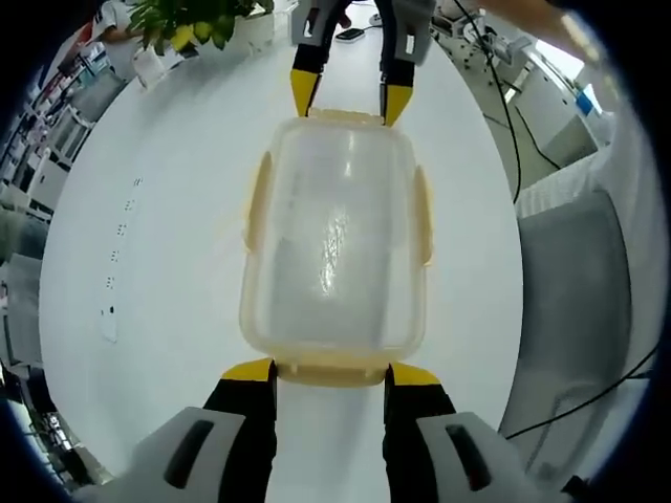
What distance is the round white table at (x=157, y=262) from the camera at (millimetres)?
Roughly 221mm.
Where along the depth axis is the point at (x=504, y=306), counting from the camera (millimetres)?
Roughly 215mm.
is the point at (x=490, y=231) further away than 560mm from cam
No.
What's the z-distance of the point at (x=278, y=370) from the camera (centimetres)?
Roughly 10.3cm.
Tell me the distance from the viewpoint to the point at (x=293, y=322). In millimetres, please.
Roughly 158mm.
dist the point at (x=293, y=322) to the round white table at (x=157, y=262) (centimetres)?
Roughly 20.9cm.
